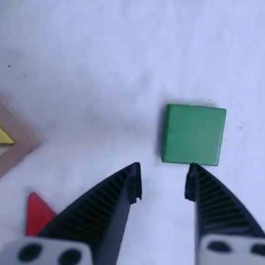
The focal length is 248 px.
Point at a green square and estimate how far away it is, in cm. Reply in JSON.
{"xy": [195, 134], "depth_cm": 14.5}
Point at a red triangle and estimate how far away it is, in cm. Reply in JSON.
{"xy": [38, 214], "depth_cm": 15.2}
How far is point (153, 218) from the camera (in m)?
0.165
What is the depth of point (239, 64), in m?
0.149
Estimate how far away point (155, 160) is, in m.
0.157
